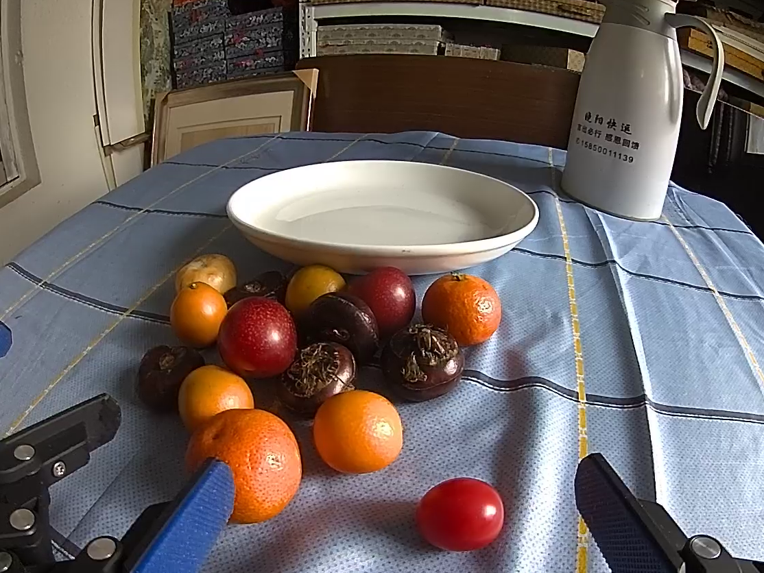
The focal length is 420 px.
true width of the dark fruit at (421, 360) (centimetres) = 4
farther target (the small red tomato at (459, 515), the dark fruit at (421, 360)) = dark fruit
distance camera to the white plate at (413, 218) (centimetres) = 38
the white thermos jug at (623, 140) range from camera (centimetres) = 39
